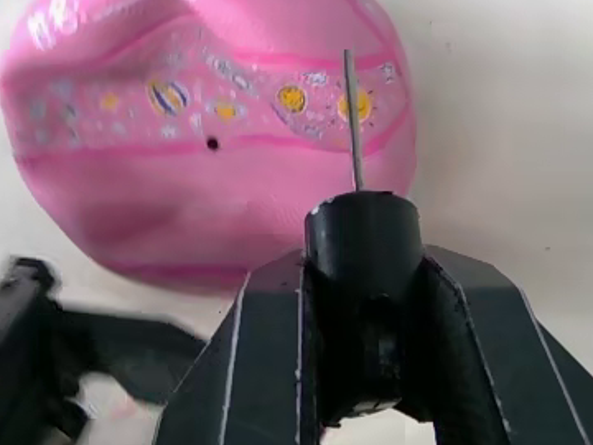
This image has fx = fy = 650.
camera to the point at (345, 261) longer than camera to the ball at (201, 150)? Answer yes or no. No
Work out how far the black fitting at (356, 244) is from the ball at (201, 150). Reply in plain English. Looks like 190 mm.
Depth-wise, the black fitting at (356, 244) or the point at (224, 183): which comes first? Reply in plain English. It looks like the black fitting at (356, 244) is nearer.
